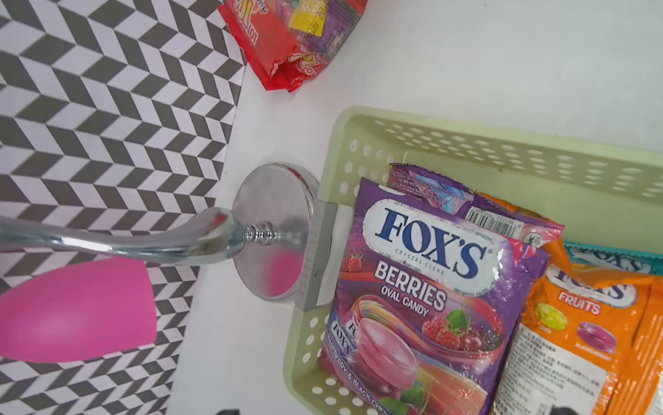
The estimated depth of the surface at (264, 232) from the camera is 34.7cm.
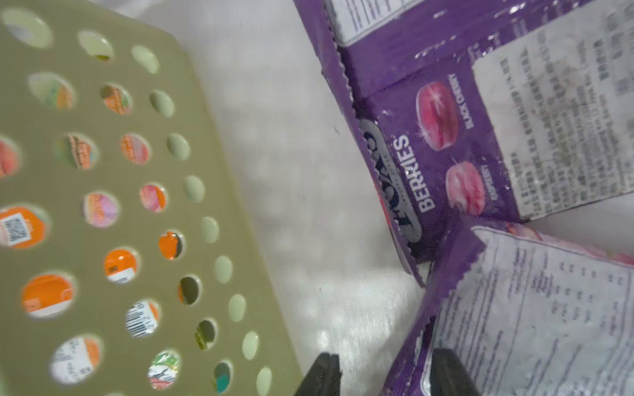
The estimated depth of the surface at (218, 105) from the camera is 13.5cm.
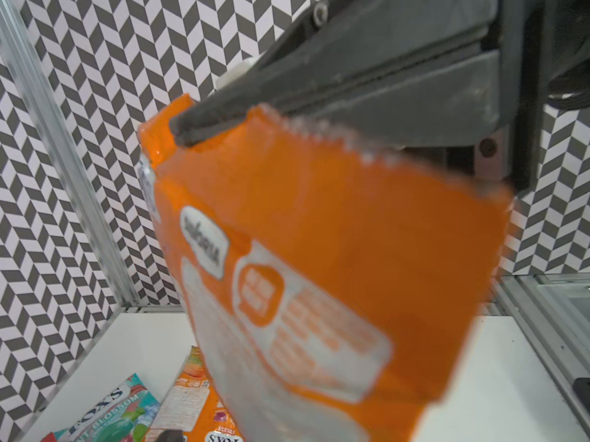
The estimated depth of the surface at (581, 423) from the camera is 36.9cm.
